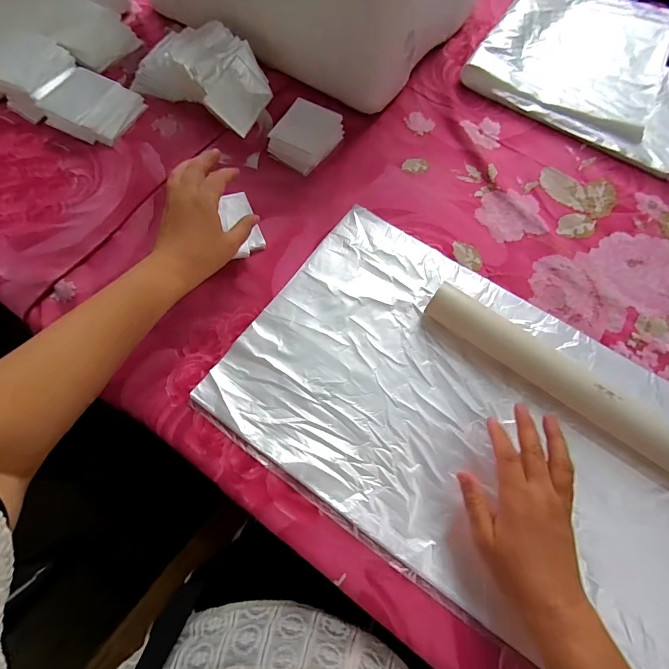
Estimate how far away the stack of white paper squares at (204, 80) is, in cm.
49.8
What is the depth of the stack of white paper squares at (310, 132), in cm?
47.9
